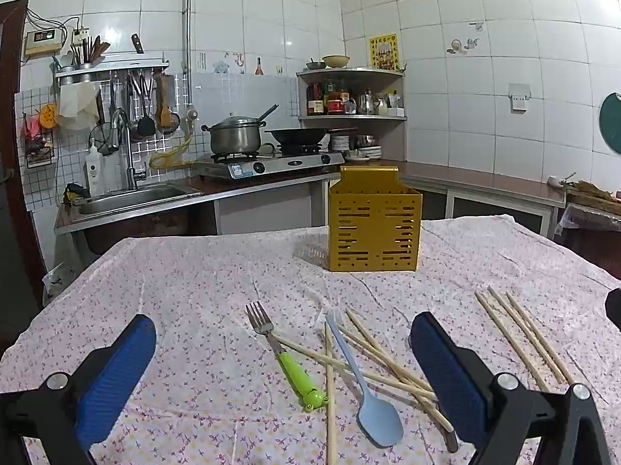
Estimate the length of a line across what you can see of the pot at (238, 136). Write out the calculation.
Actual size: about 18.2 cm
Edges: (239, 116), (249, 153)
Size in pixels = sqrt((249 - 239)^2 + (153 - 116)^2) = 38 px
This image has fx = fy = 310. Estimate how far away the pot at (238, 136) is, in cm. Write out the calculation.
Depth = focal length * actual size / size in pixels = 310 * 18.2 / 38 = 148.5 cm
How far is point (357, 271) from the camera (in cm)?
50.4
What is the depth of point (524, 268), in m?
0.438
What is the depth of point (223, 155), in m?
1.436
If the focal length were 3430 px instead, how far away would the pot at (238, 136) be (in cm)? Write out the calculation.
Depth = focal length * actual size / size in pixels = 3430 * 18.2 / 38 = 1642.8 cm
